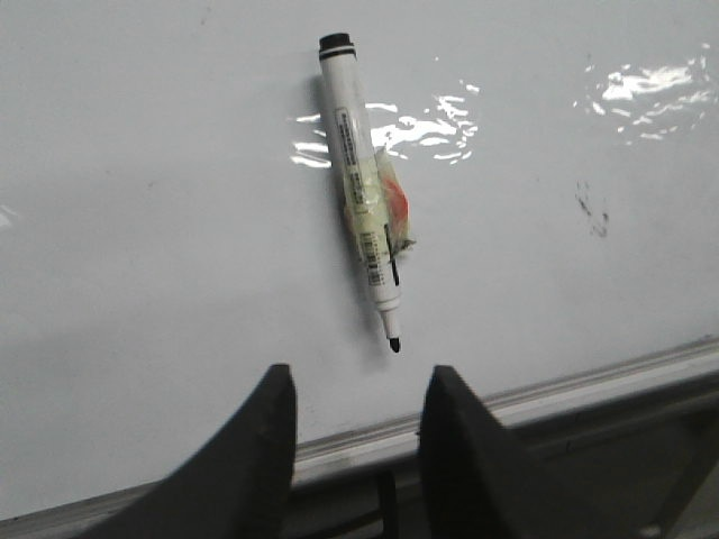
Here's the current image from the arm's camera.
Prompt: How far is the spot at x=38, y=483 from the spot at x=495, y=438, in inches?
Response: roughly 9.7 in

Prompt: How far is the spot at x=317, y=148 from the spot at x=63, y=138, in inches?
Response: roughly 4.2 in

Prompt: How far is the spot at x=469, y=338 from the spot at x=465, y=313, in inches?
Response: roughly 0.5 in

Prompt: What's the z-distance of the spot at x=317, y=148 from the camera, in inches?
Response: It's 9.9 in away.

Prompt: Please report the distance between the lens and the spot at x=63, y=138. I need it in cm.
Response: Looks like 23.3 cm.

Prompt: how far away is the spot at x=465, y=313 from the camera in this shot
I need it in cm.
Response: Estimated at 27.7 cm.

